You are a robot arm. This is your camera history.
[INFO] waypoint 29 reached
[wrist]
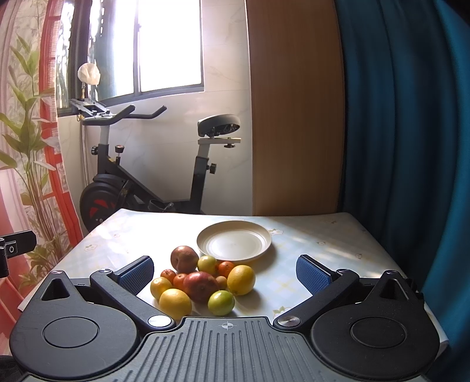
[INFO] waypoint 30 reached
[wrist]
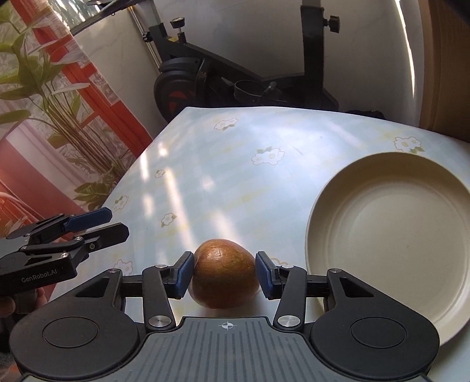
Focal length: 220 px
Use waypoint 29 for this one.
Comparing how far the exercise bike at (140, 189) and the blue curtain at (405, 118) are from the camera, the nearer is the blue curtain.
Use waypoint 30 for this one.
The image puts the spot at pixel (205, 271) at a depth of 13.7 cm.
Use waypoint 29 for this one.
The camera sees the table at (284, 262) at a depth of 49.8 cm.
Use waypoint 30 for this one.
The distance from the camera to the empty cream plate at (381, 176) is 19.0 cm.
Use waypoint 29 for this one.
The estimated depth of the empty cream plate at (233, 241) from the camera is 59.1 cm.
